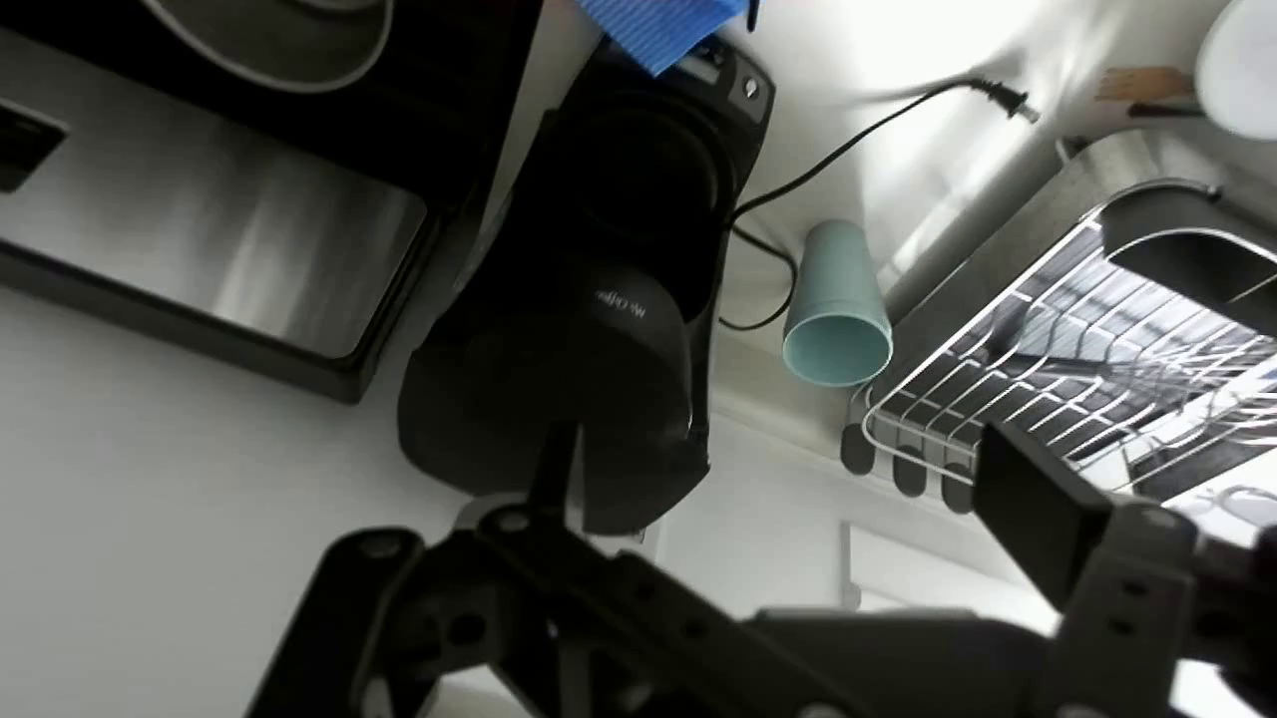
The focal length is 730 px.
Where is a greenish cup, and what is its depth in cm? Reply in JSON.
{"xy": [835, 350], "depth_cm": 63.5}
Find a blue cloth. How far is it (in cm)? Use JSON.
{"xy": [658, 28], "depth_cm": 53.5}
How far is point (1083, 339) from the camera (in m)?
0.676
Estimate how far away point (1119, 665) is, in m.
0.078
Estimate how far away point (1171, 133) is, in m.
0.549
